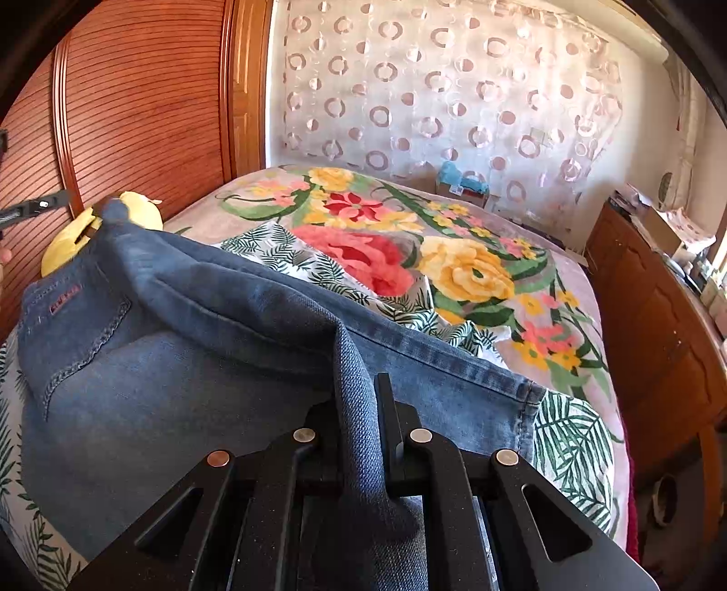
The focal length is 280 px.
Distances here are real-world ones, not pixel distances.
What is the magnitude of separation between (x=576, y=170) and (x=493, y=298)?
1.286m

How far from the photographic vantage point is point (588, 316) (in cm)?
66.8

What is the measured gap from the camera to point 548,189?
1.308 metres

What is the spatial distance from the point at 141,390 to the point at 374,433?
0.139 m

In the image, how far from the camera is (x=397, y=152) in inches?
61.81

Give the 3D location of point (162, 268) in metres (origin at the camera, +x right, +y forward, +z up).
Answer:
(-0.143, 0.168, 0.031)

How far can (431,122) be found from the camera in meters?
1.375

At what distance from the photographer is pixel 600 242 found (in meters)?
1.232

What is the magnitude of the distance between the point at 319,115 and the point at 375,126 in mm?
400

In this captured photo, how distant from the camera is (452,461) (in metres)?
0.063

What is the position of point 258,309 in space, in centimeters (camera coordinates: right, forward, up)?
(-5.4, 14.2, 0.0)

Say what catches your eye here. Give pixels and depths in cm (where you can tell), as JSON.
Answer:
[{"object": "back pocket", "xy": [77, 318]}, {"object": "denim", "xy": [354, 364], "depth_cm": 10.6}, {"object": "leaf-print sheet", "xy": [572, 450], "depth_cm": 14.9}, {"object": "wooden cabinet", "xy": [659, 328]}, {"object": "floral blanket", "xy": [454, 259], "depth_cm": 77.1}]

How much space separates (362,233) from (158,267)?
68.8 cm

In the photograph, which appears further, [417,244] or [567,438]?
[417,244]

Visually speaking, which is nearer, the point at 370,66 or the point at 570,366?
the point at 570,366

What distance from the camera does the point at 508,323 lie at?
24.40 inches

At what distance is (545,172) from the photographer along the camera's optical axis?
1.256 m

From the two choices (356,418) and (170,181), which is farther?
(170,181)
